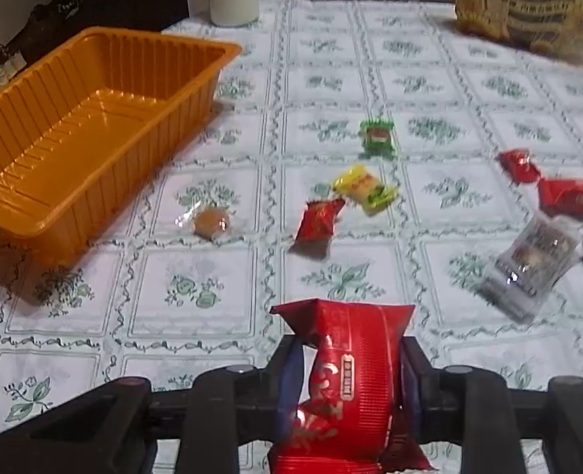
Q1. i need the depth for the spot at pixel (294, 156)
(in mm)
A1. 425 mm

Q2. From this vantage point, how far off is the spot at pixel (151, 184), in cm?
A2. 41.2 cm

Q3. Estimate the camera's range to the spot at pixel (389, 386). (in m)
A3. 0.130 m

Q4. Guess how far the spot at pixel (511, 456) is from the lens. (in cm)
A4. 6.5 cm

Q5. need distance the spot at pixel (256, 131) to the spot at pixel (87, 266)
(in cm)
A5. 19.8 cm

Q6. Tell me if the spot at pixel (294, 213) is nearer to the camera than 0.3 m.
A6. No

